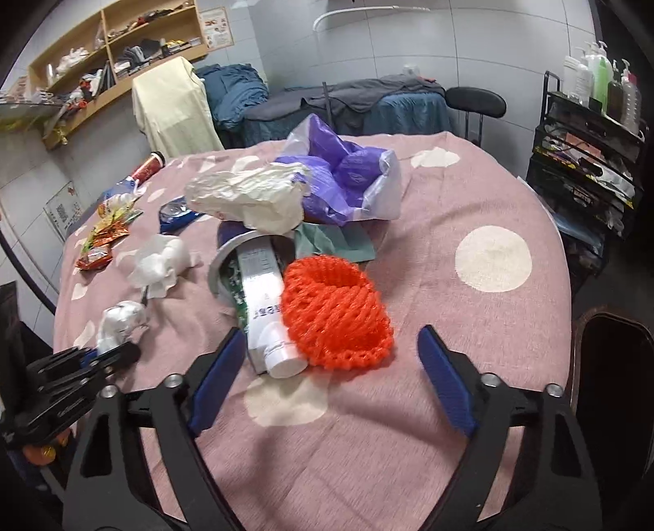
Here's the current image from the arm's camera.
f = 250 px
- Which has the larger depth value, point x=335, y=430 or point x=256, y=228?
- That's point x=256, y=228.
- What's the as-the-crow-flies distance from point x=276, y=351 to point x=335, y=430?
- Best guess: 6.2 cm.
- Give me the range from the camera to point x=435, y=196.
- About 23.6 cm from the camera.
